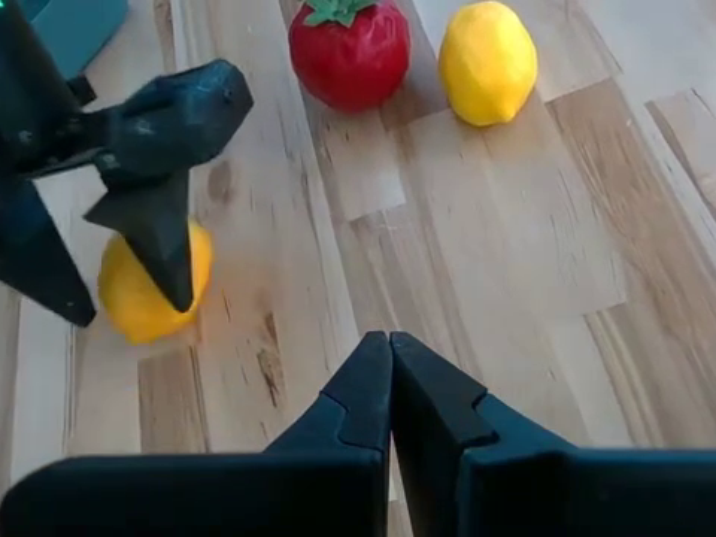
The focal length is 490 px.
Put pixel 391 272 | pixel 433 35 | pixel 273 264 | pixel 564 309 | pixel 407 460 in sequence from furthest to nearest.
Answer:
1. pixel 433 35
2. pixel 273 264
3. pixel 391 272
4. pixel 564 309
5. pixel 407 460

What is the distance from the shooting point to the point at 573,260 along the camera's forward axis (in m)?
0.234

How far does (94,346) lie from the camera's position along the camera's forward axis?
28.8 cm

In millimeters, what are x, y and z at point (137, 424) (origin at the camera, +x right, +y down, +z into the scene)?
(-122, 86, 263)

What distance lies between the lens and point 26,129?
16.5cm

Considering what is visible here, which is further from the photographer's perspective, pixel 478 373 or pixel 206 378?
pixel 206 378

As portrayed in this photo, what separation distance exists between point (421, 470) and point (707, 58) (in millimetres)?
282

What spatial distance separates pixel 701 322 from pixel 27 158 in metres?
0.278

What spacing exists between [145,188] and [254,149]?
140mm

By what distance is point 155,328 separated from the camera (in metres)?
0.246

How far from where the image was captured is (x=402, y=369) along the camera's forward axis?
0.085 metres

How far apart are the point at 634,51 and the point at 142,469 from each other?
31.2 centimetres

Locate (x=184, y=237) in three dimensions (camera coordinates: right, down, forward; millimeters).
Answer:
(-80, -14, 220)

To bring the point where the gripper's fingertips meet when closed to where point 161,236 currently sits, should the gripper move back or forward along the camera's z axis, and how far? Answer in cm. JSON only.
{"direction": "forward", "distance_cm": 9.0}

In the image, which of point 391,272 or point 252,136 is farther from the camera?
point 252,136

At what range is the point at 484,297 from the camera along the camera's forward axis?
239 millimetres

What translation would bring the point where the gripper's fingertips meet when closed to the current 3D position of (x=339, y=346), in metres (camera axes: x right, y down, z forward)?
(-0.018, 0.021, 0.140)

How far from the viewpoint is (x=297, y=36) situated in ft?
0.826

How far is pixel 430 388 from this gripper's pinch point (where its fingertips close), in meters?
0.033

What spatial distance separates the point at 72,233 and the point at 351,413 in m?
0.326

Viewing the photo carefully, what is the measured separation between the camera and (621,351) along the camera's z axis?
0.215m

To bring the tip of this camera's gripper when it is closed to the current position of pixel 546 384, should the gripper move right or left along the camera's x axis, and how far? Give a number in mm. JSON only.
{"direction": "right", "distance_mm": 76}

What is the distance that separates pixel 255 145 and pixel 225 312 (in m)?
0.111

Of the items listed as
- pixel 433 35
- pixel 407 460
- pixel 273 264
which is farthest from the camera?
pixel 433 35

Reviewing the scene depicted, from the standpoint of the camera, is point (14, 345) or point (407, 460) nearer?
point (407, 460)

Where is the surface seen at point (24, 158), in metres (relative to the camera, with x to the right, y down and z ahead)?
(-0.119, -0.039, 0.169)

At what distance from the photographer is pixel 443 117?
0.280 metres
